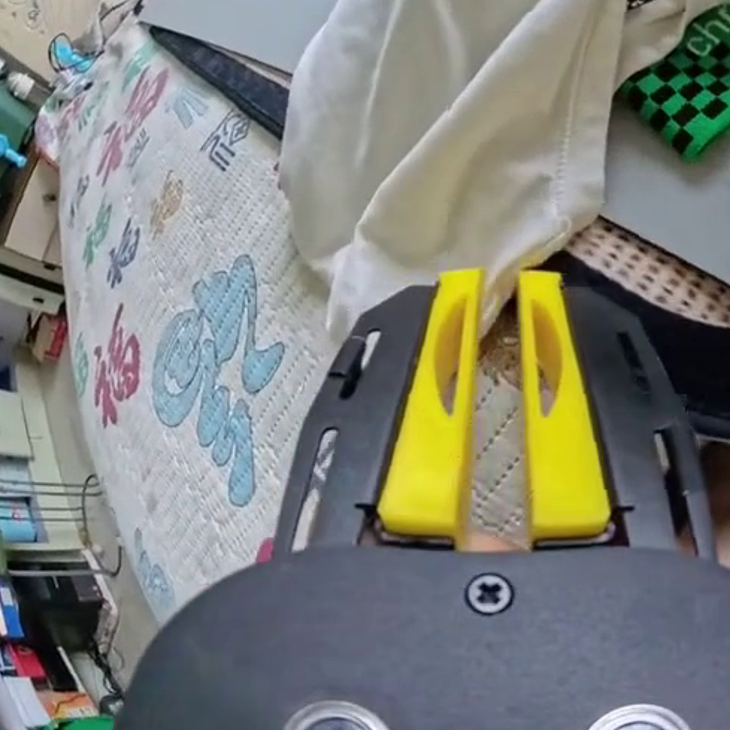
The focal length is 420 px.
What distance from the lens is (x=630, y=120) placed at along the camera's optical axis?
21.1 centimetres

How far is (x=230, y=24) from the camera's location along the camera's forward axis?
0.592 meters

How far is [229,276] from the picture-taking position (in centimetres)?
48.2

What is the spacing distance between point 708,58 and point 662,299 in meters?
0.175

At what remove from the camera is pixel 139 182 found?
2.342ft

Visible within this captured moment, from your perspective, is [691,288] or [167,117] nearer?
[691,288]

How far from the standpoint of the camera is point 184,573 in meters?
0.454

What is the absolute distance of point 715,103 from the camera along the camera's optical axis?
0.162 metres

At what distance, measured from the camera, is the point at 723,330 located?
0.188 metres

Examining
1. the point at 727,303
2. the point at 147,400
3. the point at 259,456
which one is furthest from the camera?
the point at 147,400

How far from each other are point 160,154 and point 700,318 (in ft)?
2.724

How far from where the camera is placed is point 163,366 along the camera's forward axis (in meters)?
0.550

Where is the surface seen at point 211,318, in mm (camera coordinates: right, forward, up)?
(-183, 493, 47)

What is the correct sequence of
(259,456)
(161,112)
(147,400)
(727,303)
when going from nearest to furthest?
(727,303) < (259,456) < (147,400) < (161,112)

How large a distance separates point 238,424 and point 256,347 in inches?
3.17

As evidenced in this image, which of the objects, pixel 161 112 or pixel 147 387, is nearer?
pixel 147 387

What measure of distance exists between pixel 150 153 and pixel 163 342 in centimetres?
41.6

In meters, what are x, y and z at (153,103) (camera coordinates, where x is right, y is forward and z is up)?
(-0.520, 0.790, 0.529)

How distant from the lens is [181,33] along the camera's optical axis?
0.780m

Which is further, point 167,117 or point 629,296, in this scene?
point 167,117

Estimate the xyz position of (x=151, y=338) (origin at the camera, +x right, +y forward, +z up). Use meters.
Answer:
(-0.307, 0.581, 0.024)

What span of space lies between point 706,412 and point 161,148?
2.833 ft

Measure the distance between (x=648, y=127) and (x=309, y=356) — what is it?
0.335 meters
